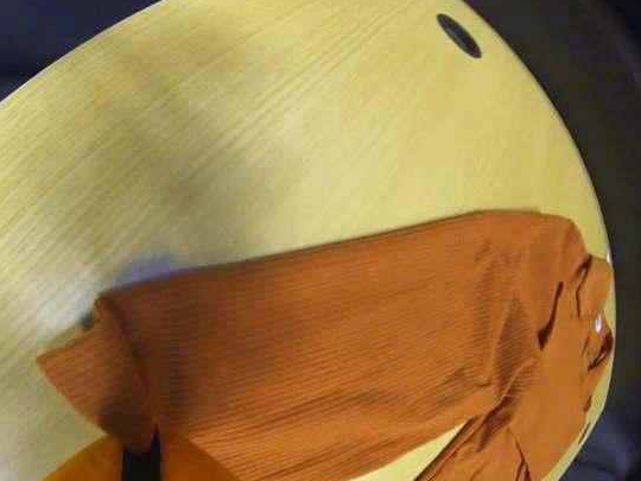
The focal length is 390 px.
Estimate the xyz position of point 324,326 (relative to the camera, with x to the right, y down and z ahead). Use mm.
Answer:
(3, 43, 171)

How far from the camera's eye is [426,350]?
0.207 m

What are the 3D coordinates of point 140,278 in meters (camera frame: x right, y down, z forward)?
(-0.069, 0.017, 0.134)

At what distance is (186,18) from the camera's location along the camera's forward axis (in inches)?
6.11

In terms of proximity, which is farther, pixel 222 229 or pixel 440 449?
pixel 440 449

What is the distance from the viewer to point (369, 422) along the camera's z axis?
183mm

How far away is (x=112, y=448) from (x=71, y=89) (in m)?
0.164

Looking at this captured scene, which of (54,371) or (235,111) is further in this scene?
(235,111)

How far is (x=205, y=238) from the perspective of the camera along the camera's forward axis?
0.489ft

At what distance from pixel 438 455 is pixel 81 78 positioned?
0.330 metres

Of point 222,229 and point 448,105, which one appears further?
point 448,105

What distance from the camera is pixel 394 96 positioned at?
0.711ft

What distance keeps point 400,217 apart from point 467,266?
63 millimetres

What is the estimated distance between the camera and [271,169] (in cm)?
16.7

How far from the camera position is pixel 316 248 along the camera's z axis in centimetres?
17.4

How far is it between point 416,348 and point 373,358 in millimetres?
32

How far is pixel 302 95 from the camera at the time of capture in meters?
0.181
